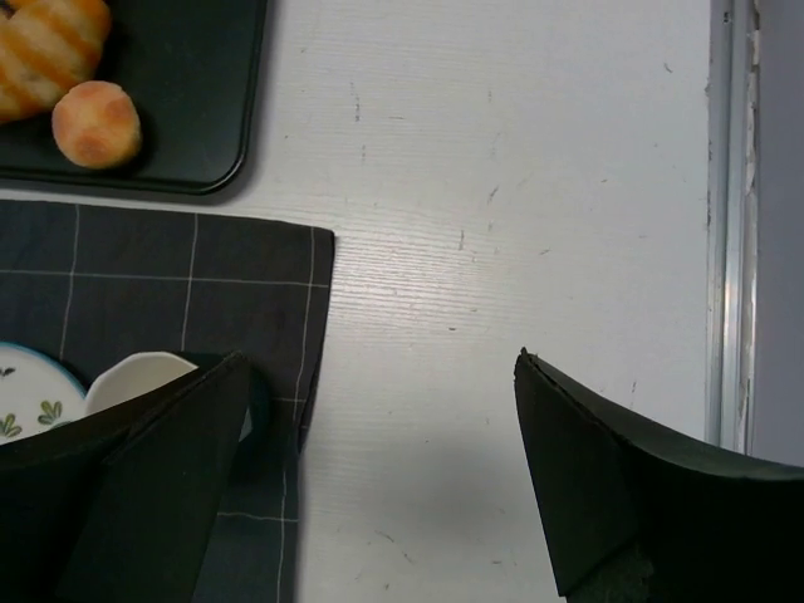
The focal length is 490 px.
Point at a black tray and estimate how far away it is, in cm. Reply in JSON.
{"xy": [182, 55], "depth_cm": 39.9}
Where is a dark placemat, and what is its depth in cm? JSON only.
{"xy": [104, 283], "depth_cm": 38.5}
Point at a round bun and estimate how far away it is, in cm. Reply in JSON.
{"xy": [96, 119], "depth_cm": 36.1}
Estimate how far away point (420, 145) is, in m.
0.387
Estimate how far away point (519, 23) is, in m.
0.392
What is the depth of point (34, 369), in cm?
37.4
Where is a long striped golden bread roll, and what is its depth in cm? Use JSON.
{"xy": [52, 40], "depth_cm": 35.9}
